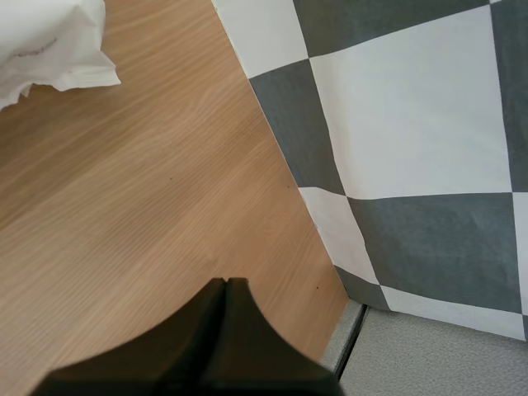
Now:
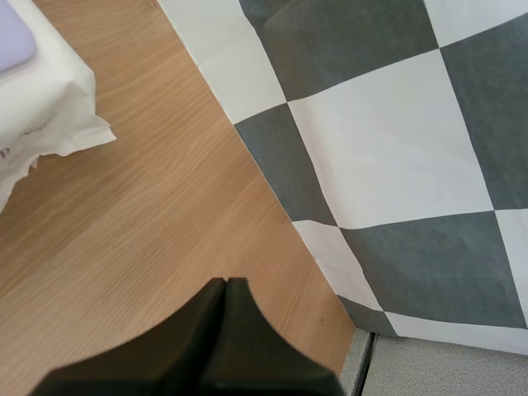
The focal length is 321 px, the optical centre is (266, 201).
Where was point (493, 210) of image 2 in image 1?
[511, 192]
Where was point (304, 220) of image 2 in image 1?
[311, 187]
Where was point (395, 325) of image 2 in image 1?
[389, 299]
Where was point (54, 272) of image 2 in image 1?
[55, 211]
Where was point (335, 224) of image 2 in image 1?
[343, 193]
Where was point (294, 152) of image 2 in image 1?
[310, 113]
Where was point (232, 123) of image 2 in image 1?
[247, 77]
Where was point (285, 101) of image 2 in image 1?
[307, 57]
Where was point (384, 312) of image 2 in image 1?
[379, 285]
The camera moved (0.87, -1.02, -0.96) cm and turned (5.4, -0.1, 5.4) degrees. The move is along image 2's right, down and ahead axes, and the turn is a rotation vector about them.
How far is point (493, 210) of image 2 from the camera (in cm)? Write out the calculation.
Same point in image 1: (511, 192)
Lens distortion: small
Corrected for the turn = (511, 192) rotated by (-5.4, 0.1, -5.4) degrees = (511, 199)
Shift in x = 511 - 493 = 18 px
Pixels from centre = 511 - 266 = 245 px
Depth = (focal length × move right - pixels from centre × move ahead) / shift = (321 × 0.87 - 245 × (-0.96)) / 18 = (279.27 - (-235.2)) / 18 = 514.47 / 18 = 28.6 cm
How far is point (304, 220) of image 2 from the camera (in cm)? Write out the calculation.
Same point in image 1: (311, 187)
Lens distortion: small
Corrected for the turn = (311, 187) rotated by (-5.4, 0.1, -5.4) degrees = (311, 213)
Shift in x = 311 - 304 = 7 px, too small to triangulate
Depth by eye ≈ 43.3 cm
